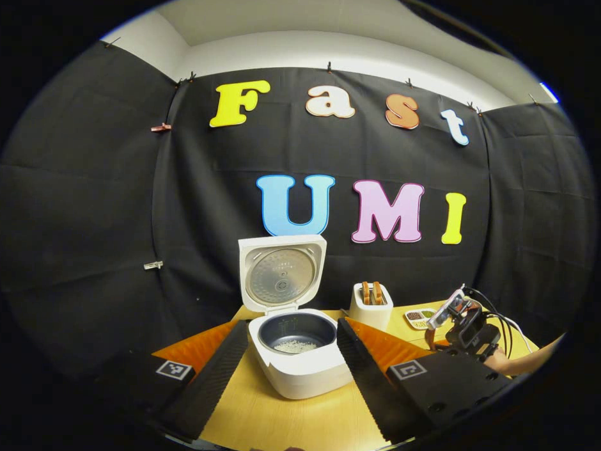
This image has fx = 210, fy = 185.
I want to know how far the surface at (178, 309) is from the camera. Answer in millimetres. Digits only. 820
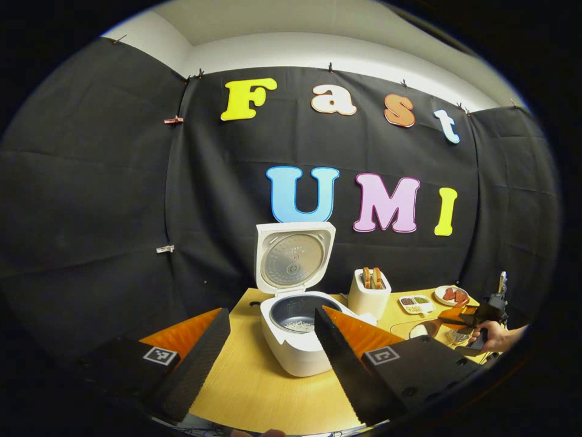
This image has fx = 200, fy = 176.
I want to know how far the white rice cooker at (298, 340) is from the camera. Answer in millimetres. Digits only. 327
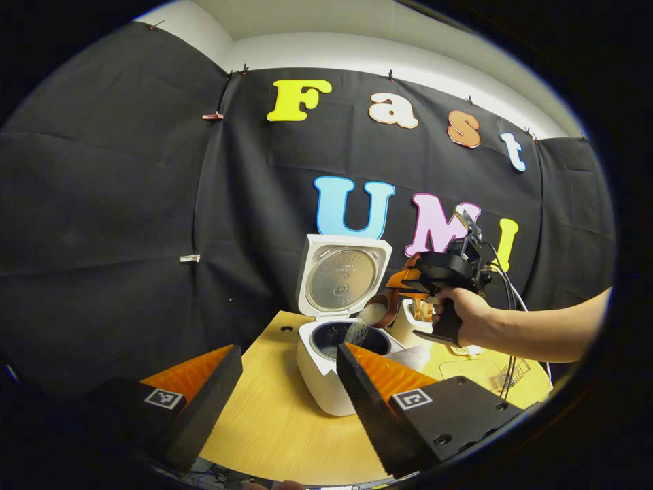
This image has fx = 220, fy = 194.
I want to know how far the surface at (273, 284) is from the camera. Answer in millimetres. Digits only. 918
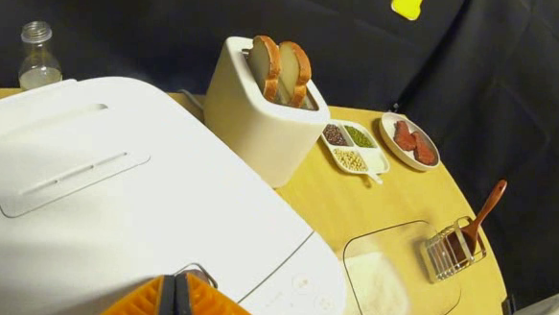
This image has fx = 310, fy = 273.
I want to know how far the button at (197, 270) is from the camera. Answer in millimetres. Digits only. 151
